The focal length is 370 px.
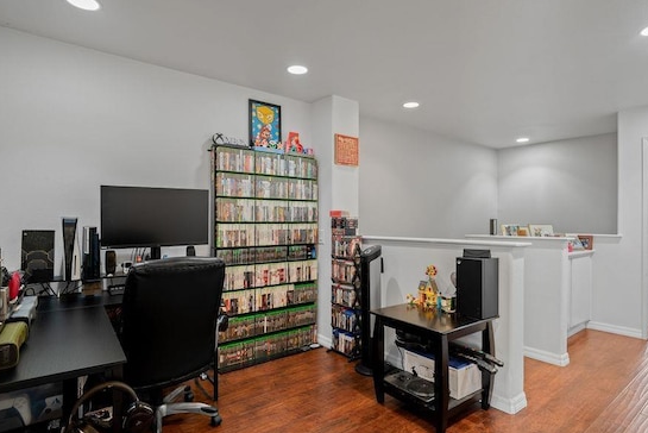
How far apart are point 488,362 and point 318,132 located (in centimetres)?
270

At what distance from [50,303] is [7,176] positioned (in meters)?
0.95

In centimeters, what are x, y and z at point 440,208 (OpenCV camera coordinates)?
(179, -11, 560)

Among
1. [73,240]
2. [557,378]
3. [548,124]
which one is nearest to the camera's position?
[73,240]

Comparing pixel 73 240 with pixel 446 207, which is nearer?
pixel 73 240

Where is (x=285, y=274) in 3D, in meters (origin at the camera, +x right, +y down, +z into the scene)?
(-0.37, 0.57, 3.61)

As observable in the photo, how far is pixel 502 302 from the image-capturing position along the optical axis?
2.49m

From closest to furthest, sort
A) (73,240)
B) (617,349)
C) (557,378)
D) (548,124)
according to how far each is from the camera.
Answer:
1. (73,240)
2. (557,378)
3. (617,349)
4. (548,124)

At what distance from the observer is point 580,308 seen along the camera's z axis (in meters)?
4.24

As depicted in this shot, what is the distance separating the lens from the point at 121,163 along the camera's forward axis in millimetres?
2981

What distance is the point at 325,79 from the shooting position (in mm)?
3392

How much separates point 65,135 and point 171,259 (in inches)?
62.9

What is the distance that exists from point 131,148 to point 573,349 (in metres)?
4.64

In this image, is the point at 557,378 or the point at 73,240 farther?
the point at 557,378

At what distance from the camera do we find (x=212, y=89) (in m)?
3.43

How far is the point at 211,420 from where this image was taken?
2.38 metres

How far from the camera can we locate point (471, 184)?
6.12 metres

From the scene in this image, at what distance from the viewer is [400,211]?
503 centimetres

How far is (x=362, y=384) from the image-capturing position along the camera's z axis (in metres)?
2.93

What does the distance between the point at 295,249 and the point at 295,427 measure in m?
1.73

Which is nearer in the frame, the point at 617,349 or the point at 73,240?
the point at 73,240

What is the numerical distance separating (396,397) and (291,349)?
1.40 m

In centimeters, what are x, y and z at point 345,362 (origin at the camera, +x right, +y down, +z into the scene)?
(20, 136, 339)
